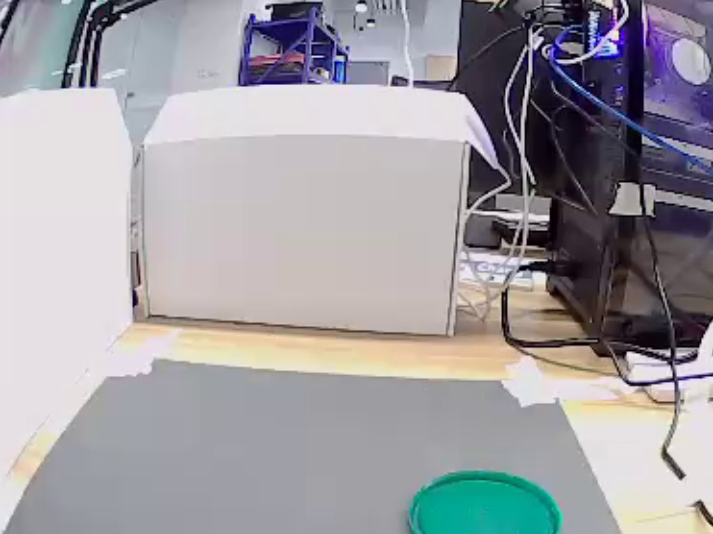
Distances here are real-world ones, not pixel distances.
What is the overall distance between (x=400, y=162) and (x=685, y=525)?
0.384m

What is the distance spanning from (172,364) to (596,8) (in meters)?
0.557

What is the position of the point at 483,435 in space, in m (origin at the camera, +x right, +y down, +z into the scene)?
(0.087, 0.118, 0.364)

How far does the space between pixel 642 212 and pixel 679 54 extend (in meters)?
0.175

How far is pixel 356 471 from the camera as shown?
1.061ft

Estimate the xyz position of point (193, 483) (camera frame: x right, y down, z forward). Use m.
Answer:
(-0.108, 0.131, 0.298)

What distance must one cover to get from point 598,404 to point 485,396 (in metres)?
0.096

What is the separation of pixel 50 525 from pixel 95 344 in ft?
0.815

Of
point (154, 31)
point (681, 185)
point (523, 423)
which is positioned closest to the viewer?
point (523, 423)

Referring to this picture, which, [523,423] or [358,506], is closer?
[358,506]

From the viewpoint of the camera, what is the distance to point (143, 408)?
0.381 meters

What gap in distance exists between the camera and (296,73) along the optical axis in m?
3.897

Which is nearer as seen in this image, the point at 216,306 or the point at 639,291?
the point at 639,291

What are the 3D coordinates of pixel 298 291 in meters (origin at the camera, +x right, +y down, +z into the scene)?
(-0.057, 0.023, 0.534)

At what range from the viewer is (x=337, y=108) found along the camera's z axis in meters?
0.504

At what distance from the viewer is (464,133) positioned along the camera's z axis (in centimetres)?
47.9

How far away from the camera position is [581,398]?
410 mm

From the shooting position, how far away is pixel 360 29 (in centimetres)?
440.7

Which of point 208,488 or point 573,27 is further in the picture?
point 573,27

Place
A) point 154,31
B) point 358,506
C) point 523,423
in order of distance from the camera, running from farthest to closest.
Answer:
point 154,31
point 523,423
point 358,506

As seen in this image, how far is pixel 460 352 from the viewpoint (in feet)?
1.637

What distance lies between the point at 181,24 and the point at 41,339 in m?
4.447

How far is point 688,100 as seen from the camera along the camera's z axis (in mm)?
409
